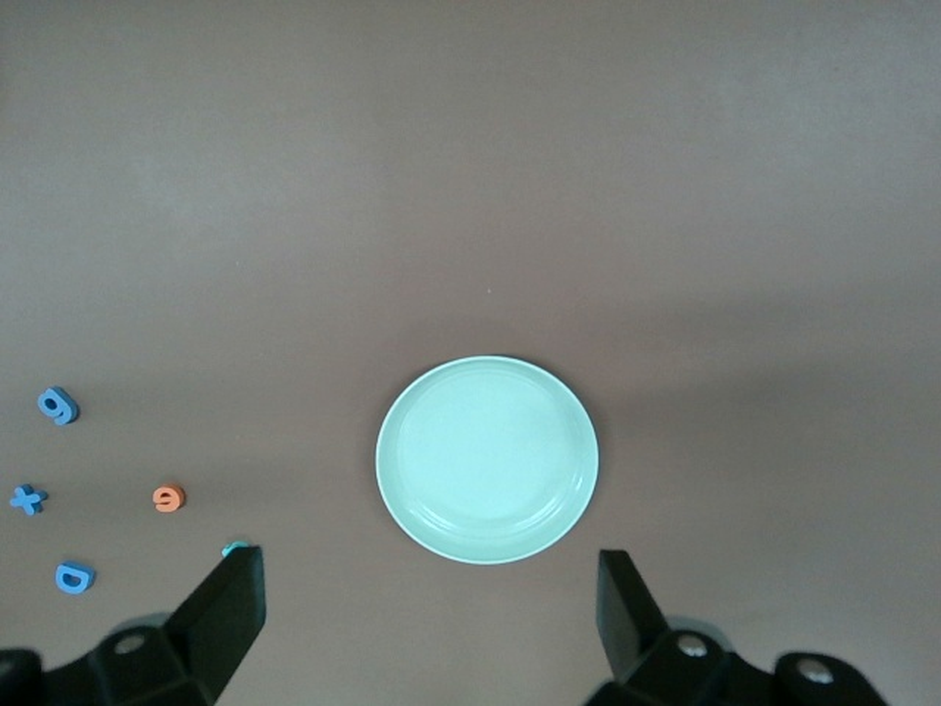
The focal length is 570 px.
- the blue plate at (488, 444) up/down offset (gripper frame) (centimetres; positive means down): 6.4
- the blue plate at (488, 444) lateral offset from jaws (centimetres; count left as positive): -2.8
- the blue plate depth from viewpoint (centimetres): 52.5
